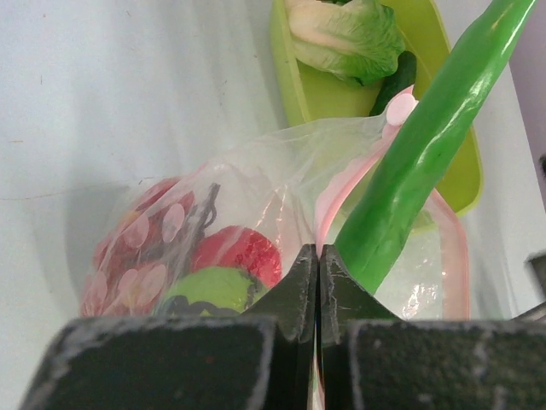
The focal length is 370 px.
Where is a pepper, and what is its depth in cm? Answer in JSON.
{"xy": [373, 235], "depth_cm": 15.6}
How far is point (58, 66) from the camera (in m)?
0.35
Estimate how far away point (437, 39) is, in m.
0.55
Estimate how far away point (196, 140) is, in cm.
41.1
